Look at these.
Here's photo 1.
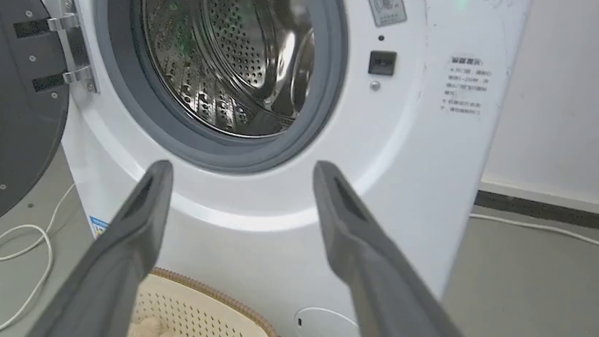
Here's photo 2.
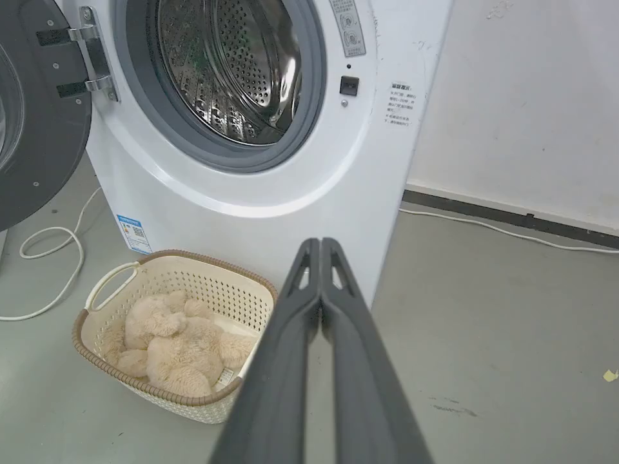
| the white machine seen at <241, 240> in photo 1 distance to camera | 19.6 inches |
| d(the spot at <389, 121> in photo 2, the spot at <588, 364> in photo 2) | 26.5 inches |
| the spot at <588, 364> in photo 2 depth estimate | 24.6 inches |
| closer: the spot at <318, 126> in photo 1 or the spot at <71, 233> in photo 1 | the spot at <318, 126> in photo 1 |
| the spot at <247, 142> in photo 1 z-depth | 18.9 inches |
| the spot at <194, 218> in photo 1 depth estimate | 20.2 inches |
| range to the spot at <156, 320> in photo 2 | 20.7 inches |
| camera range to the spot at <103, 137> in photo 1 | 20.3 inches |
